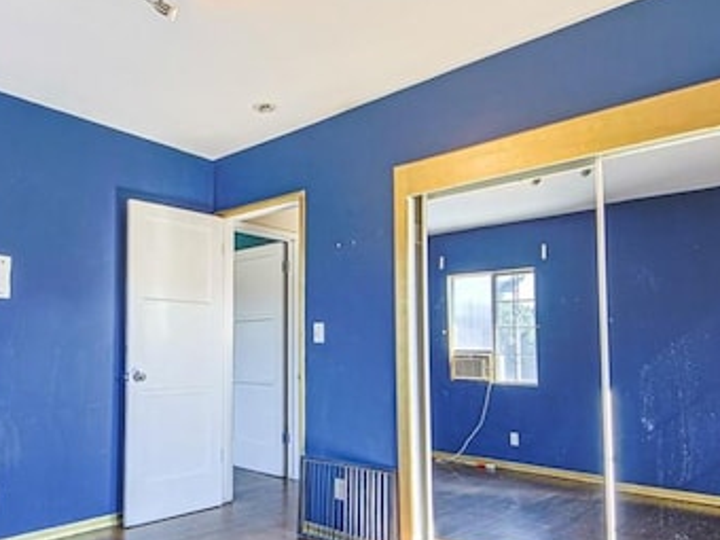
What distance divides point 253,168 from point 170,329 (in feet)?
4.51

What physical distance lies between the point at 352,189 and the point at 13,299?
2.21 meters

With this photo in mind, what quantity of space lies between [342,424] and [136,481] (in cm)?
143

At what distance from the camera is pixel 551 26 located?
307 centimetres

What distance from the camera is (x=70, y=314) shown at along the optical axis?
3468 mm

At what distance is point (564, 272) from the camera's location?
4792 mm

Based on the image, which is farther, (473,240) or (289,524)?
(473,240)

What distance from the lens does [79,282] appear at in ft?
11.6

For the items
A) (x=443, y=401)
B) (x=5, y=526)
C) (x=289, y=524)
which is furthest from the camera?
(x=443, y=401)

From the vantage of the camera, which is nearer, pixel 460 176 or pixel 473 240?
pixel 460 176

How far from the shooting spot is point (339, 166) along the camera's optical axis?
152 inches

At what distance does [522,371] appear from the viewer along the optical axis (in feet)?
16.3

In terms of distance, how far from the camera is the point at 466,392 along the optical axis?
4.86 meters

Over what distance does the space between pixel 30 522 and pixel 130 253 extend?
5.96 ft

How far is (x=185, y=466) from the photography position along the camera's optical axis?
3915 millimetres

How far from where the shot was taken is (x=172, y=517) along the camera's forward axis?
148 inches

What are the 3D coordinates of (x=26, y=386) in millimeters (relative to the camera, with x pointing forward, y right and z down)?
(3167, -2030, 708)

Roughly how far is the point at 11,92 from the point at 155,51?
3.57 ft

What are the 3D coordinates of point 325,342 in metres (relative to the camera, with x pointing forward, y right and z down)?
(3.78, -0.25, 0.48)

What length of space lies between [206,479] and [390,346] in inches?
70.5

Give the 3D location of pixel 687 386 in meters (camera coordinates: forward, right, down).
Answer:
(4.36, 2.13, 0.80)

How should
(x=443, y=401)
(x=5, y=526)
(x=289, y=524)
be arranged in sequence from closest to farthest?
(x=5, y=526) → (x=289, y=524) → (x=443, y=401)
